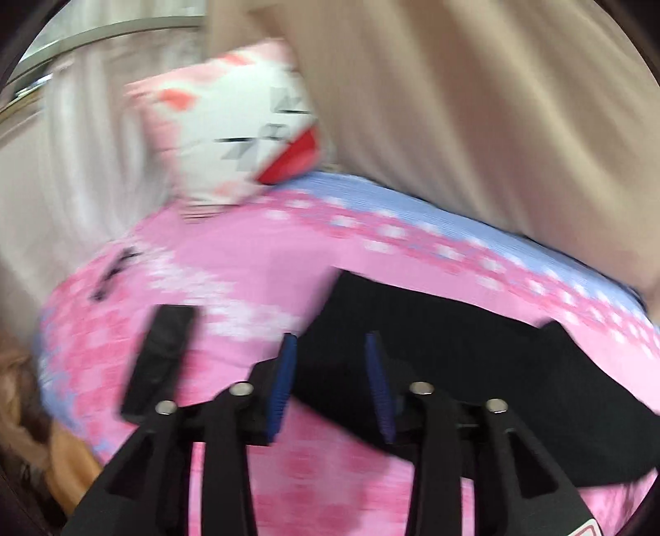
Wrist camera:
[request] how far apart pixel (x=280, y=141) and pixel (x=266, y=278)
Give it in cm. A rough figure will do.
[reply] 28 centimetres
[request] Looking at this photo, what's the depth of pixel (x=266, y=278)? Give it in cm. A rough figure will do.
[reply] 34 centimetres
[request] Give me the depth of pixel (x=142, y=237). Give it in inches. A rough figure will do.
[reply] 16 inches
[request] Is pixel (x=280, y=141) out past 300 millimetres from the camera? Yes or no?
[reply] yes
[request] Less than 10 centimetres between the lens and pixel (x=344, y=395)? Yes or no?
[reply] no
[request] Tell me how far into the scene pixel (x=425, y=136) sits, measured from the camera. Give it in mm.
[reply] 405 millimetres
